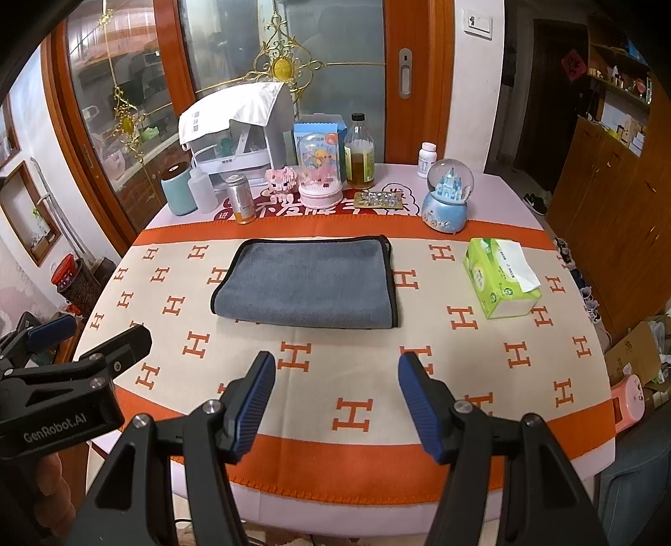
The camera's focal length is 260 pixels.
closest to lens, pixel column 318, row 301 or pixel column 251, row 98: pixel column 318, row 301
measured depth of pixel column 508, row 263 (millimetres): 354
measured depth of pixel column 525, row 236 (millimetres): 496
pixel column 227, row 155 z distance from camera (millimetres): 604
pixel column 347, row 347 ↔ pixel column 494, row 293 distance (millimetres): 238
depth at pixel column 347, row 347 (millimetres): 362
